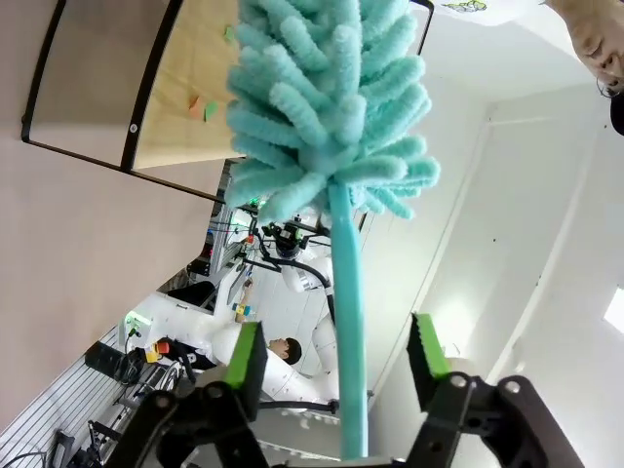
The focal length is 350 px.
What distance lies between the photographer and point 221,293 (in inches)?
86.26

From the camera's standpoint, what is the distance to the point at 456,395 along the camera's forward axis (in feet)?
0.30

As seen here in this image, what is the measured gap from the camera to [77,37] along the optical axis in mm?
289

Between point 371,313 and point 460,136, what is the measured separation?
222.4cm

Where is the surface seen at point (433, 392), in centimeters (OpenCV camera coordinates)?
(3.7, 4.8, 9.9)

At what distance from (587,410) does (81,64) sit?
2070 mm

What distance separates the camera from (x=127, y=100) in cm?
45.3

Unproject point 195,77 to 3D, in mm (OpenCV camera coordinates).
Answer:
(-122, -167, 324)

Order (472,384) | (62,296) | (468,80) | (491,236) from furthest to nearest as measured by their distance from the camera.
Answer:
(468,80)
(491,236)
(62,296)
(472,384)

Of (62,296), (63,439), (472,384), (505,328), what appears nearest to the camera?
(472,384)

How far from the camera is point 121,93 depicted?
0.43 meters

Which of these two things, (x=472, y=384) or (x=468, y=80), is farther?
(x=468, y=80)

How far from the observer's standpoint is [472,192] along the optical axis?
133.38 inches

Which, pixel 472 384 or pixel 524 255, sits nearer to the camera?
pixel 472 384

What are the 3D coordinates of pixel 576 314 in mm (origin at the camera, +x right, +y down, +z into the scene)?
(1419, 401, 1503)

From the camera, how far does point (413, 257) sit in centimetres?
379.7

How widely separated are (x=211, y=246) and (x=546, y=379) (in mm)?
2299

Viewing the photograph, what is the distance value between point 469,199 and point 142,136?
3.61 meters

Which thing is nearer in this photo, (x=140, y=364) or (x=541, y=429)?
(x=541, y=429)

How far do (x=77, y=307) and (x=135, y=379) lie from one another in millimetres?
747

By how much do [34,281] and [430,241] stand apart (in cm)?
375.3

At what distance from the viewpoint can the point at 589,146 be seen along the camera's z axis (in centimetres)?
165.8

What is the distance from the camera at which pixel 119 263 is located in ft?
1.95
